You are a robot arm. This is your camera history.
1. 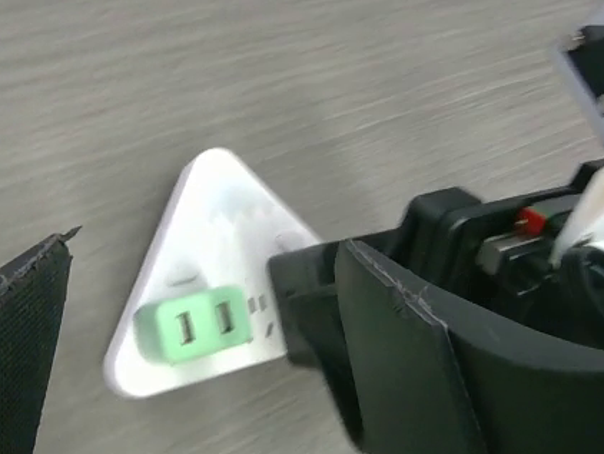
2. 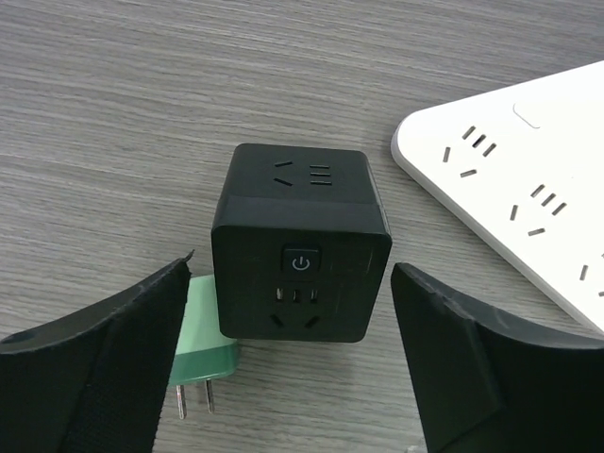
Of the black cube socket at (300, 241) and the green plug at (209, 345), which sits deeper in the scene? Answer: The green plug
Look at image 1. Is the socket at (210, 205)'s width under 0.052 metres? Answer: Nope
